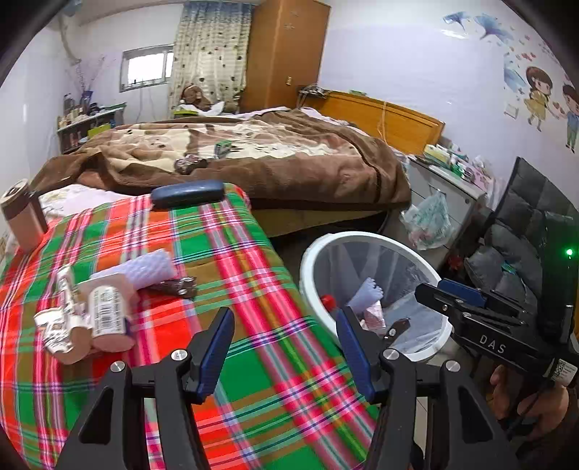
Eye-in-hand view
camera to the point at [195, 385] distance pls
(Unit: inches) Number only.
2.5

camera to the point at [376, 116] distance pls
(Unit: inches) Number only.
49.8

camera to the point at [299, 167] distance pls
(Unit: inches) Number only.
28.2

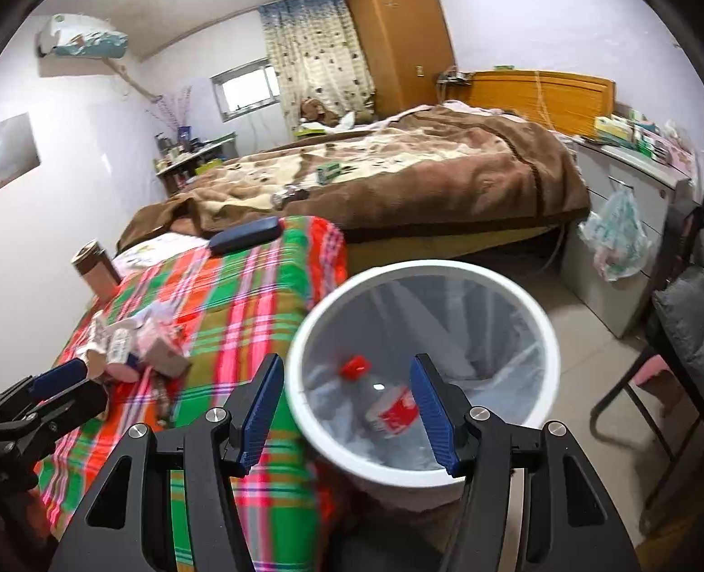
camera to the point at [219, 204] distance pls
(Unit: inches) Number only.
34.4

camera to the point at [330, 267] distance pls
(Unit: inches) Number only.
20.0

camera to the point at [247, 277] distance pls
(Unit: inches) Number only.
14.5

